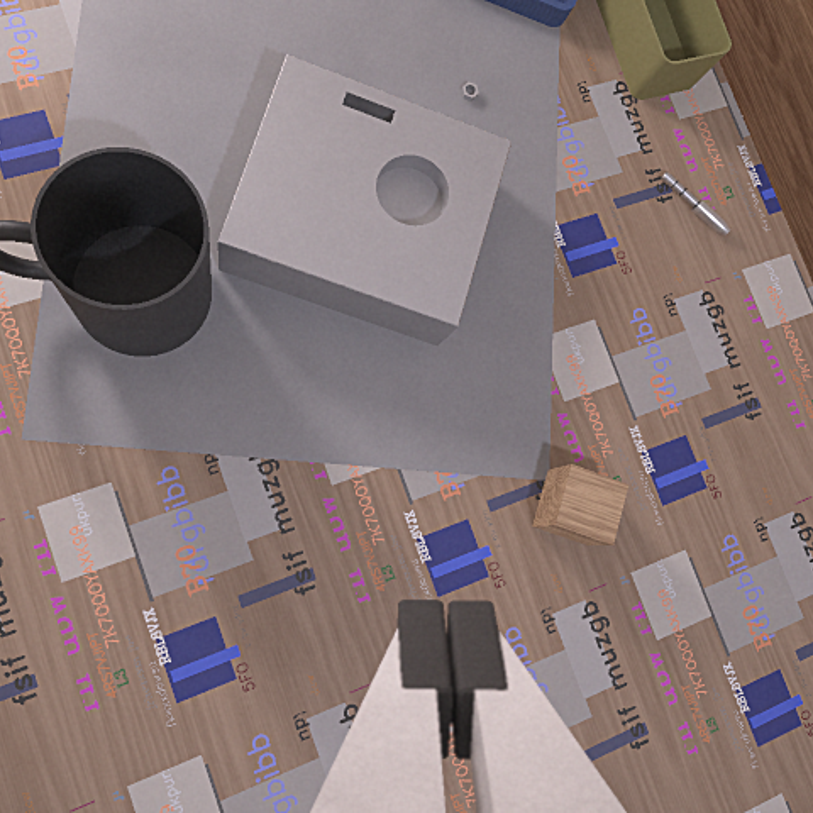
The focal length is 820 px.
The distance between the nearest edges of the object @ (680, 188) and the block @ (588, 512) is 8 inches.
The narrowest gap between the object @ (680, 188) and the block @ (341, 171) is 5 inches.
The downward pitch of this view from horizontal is 75 deg.
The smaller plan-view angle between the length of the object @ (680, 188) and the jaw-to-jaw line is 40 deg.
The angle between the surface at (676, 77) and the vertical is 0 deg.
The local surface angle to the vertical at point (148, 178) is 0 deg.
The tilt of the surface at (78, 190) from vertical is 0 deg.
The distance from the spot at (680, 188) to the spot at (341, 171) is 9 inches.
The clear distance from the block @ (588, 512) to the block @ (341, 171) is 4 inches.
